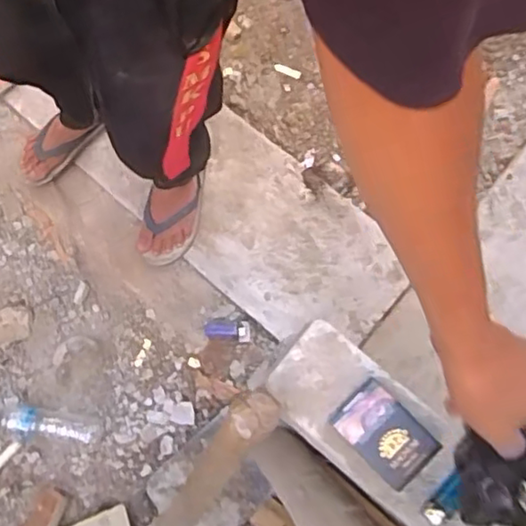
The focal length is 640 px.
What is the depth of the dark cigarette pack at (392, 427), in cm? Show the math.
Edge pixels: (348, 397), (421, 471)
Real size ≈ 10.0 cm
Size in pixels = √((421 − 348)² + (471 − 397)²) = 104 px
Depth = focal length × real size ÷ size in pixels = 640 × 10.0 ÷ 104 = 61.5 cm
